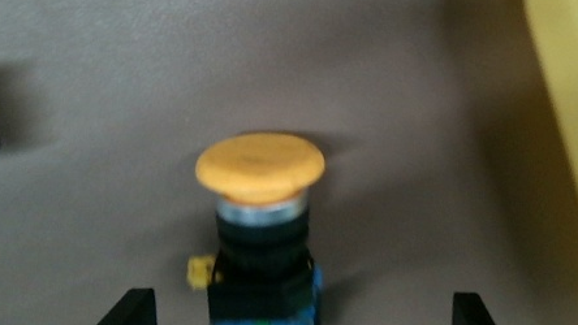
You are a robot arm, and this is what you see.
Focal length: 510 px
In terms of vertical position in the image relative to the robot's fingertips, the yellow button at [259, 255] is further up.
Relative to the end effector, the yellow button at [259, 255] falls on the left.
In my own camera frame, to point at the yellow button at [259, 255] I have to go up.
